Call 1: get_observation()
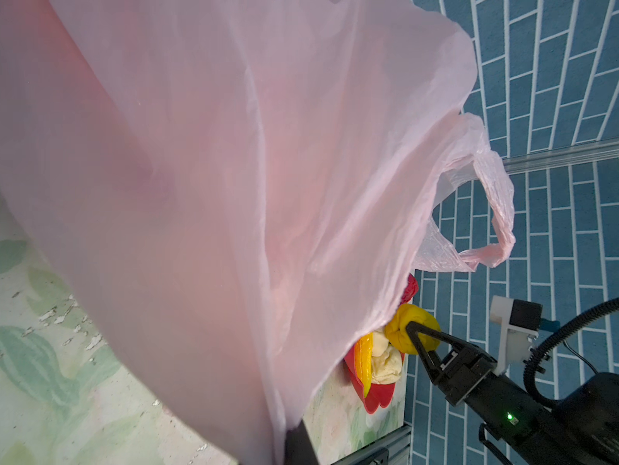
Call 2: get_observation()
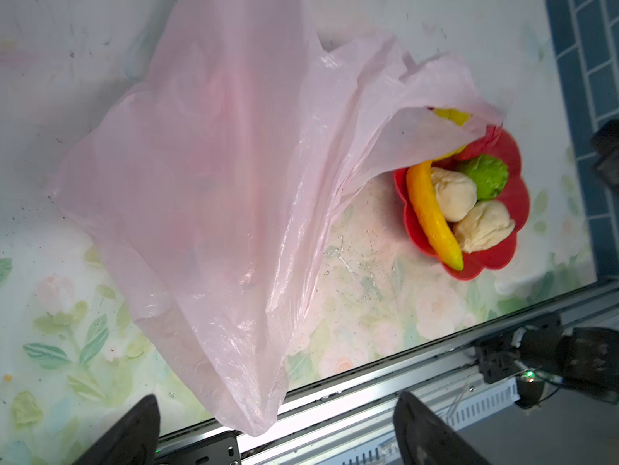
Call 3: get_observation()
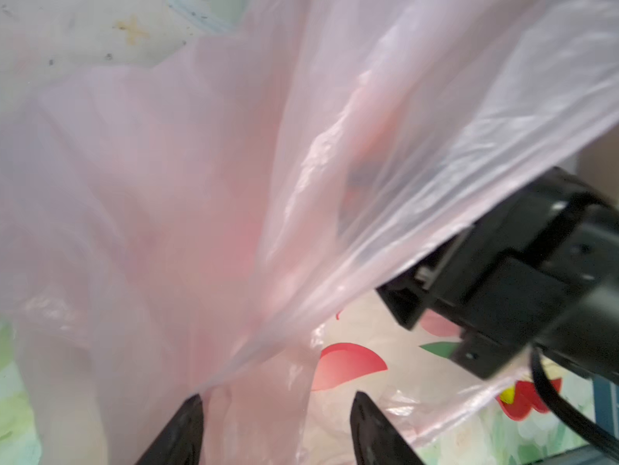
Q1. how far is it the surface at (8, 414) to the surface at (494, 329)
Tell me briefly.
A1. 255 mm or so.

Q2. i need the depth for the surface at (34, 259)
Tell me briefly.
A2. It's roughly 142 mm from the lens.

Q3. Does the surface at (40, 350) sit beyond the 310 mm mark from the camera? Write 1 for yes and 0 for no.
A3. 0

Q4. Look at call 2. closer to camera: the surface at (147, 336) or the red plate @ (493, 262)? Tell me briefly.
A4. Looks like the surface at (147, 336).

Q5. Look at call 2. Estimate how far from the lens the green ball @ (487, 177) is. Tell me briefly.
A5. Its depth is about 426 mm.

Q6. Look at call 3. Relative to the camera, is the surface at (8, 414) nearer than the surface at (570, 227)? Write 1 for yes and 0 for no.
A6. 0

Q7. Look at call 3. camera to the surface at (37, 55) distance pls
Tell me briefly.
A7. The depth is 168 mm.

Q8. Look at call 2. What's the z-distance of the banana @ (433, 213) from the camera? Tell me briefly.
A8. That's 400 mm.

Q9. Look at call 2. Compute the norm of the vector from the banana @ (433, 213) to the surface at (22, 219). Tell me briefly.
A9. roughly 518 mm

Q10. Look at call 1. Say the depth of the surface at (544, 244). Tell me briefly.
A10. 779 mm.

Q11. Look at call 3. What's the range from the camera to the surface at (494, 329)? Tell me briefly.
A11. 93 mm, roughly.

